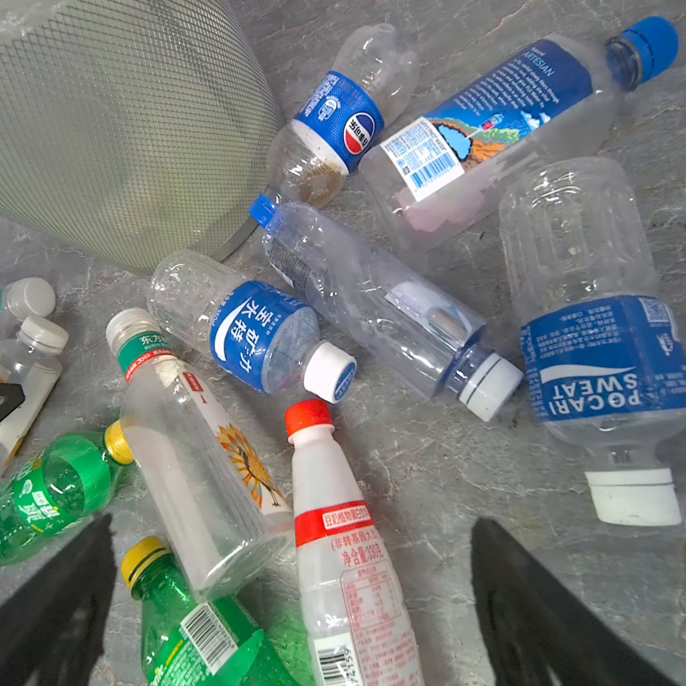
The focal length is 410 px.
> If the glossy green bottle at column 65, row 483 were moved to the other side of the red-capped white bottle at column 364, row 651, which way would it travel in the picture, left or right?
Right.
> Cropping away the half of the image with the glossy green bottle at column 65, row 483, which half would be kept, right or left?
Right.
